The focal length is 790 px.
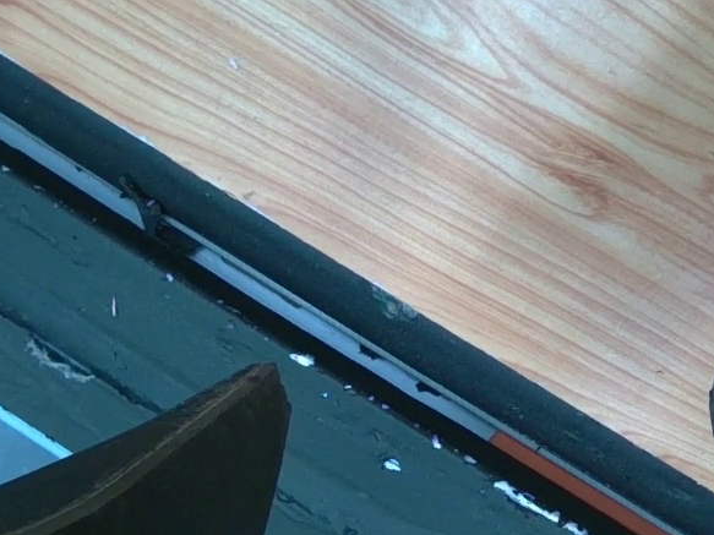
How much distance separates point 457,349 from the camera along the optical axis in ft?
0.780

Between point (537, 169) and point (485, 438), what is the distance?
99 millimetres

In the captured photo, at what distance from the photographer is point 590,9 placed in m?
0.152

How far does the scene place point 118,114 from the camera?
235 mm

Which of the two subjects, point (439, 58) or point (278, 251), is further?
point (278, 251)

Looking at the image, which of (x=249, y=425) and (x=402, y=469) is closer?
(x=249, y=425)

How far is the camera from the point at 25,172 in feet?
0.898

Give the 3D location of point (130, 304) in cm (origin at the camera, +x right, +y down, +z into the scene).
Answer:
(-7.2, 1.2, 27.4)

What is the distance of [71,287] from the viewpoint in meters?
0.285

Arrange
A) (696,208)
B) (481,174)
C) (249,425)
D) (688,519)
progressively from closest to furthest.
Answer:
(249,425), (696,208), (481,174), (688,519)

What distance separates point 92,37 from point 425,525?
6.85 inches

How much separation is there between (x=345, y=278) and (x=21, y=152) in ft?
0.380

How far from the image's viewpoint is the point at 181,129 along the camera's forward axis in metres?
0.225

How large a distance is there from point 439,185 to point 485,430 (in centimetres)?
8.9

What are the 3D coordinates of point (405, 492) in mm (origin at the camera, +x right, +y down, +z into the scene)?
(17, 73, 254)

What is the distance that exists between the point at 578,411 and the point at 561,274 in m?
0.058

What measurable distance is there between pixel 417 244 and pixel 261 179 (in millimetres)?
47

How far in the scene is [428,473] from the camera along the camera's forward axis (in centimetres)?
24.4

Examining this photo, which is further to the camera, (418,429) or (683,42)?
(418,429)

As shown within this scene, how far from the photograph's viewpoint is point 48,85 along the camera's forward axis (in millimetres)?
249

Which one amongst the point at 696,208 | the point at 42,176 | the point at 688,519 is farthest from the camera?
the point at 42,176

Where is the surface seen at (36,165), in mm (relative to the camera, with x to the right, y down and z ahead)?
(-101, -33, 278)

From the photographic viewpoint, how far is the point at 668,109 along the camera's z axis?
0.153 meters
